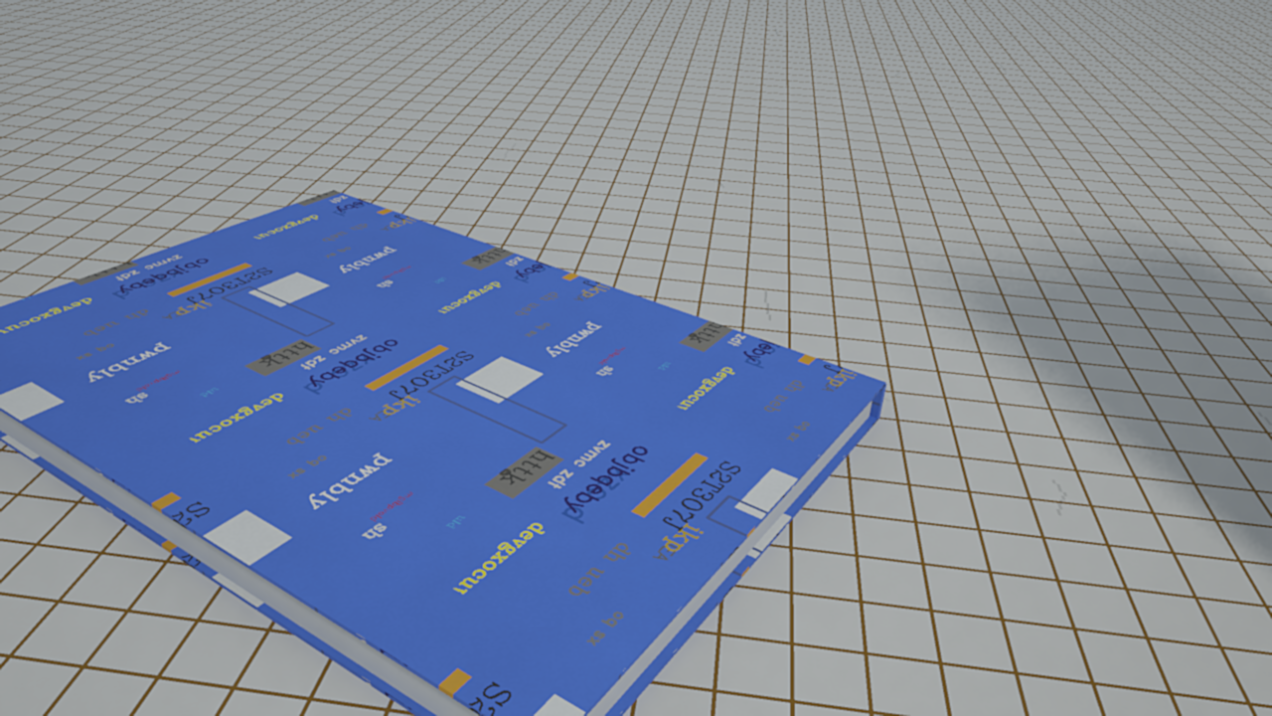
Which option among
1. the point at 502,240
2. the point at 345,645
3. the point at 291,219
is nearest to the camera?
the point at 345,645

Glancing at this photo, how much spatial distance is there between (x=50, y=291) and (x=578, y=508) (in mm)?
164

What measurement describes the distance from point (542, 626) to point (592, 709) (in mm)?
16

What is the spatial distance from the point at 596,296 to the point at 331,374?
7.6cm

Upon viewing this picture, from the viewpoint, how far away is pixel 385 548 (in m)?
0.184

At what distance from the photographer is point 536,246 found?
330 mm

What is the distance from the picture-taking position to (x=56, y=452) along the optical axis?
212mm

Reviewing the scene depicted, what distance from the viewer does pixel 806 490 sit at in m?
0.221

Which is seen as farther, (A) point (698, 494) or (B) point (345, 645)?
(A) point (698, 494)

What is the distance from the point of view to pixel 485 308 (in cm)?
26.6

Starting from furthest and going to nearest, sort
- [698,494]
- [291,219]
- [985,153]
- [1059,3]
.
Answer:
[1059,3], [985,153], [291,219], [698,494]

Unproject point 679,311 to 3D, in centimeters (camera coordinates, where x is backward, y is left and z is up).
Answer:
(-27.0, -1.2, 1.2)

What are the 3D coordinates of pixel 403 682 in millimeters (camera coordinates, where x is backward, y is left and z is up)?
(-166, 38, -54)

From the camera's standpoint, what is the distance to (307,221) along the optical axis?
1.018ft

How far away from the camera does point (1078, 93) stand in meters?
0.534

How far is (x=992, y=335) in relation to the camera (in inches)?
11.47

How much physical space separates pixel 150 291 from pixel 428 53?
0.312 metres

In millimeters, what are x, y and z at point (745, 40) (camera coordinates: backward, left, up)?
(-605, -66, 192)

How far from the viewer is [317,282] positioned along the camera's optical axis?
27.4cm

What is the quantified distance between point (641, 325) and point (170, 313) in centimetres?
12.0

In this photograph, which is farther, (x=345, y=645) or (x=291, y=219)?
(x=291, y=219)

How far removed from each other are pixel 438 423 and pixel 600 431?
35 millimetres
